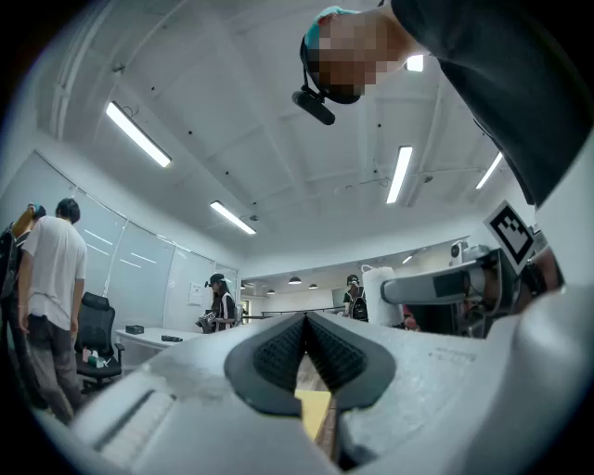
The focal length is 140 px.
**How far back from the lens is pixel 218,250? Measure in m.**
Close to 3.510 metres.

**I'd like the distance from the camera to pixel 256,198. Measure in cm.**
Maybe 339.1 centimetres.

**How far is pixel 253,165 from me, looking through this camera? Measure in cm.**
Pixel 253,165 sits about 257.9 centimetres away.

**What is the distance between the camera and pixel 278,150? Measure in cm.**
Somewhere near 225.2 centimetres.

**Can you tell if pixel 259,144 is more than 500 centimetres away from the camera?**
No

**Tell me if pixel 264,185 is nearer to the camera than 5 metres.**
Yes

